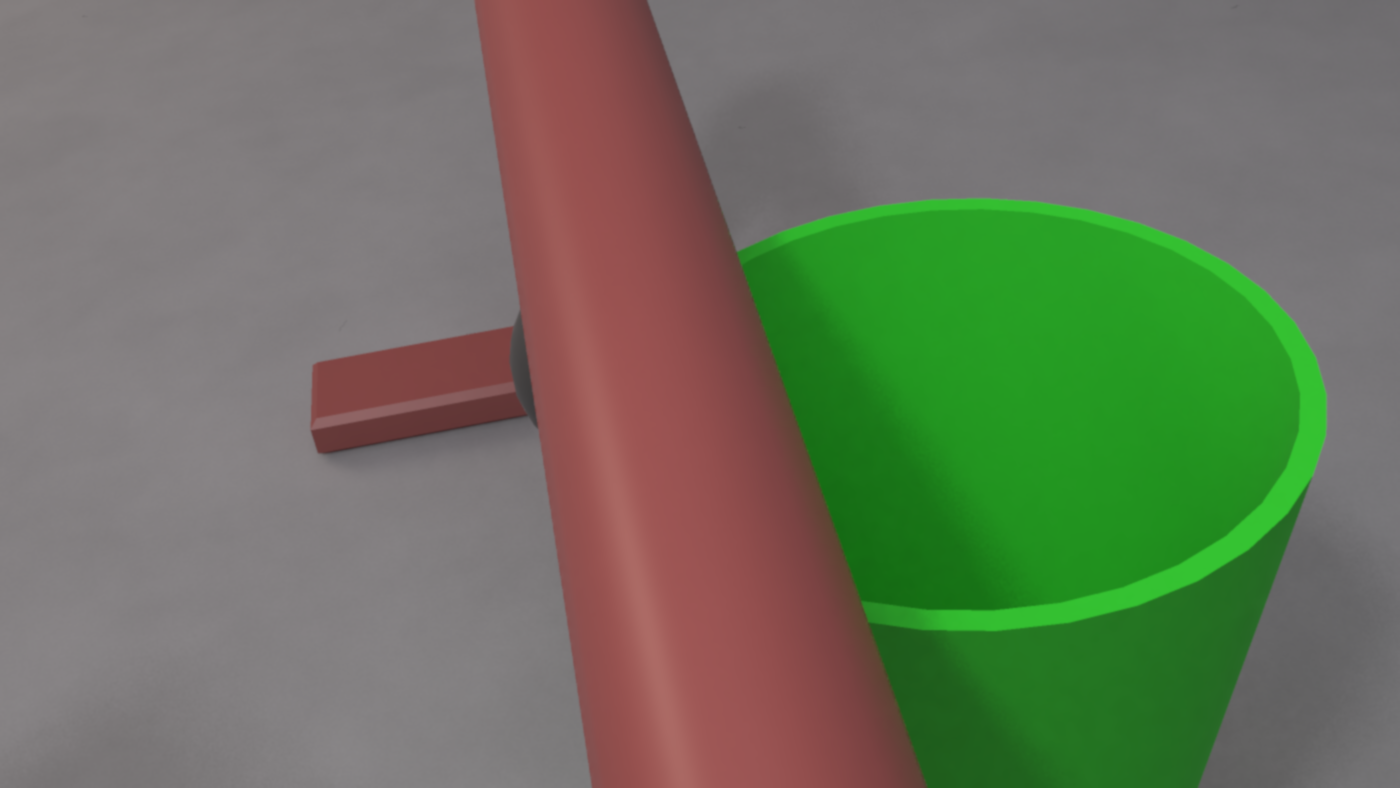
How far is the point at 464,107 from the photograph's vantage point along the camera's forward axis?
1.967ft

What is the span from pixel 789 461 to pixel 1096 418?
0.103 meters

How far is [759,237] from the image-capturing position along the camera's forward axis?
51.0cm

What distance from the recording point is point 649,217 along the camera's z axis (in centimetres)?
18.7

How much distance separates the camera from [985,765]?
19.3 centimetres

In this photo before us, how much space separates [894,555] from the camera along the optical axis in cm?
26.9

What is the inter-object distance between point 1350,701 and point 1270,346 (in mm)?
162

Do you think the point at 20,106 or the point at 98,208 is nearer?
the point at 98,208

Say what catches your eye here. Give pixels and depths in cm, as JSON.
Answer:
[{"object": "cup", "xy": [1045, 474], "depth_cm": 25.8}]

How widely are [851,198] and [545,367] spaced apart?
35.5 centimetres

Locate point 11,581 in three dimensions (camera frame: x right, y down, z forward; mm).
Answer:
(-173, 47, 419)

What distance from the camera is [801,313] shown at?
0.802 feet

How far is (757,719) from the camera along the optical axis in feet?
0.417

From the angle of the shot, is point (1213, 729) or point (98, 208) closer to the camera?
point (1213, 729)

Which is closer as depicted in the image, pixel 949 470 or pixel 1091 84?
pixel 949 470

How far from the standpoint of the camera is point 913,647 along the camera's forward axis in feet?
0.585

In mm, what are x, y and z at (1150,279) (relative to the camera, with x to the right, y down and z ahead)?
(63, -16, 232)

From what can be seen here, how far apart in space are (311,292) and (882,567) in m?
0.290
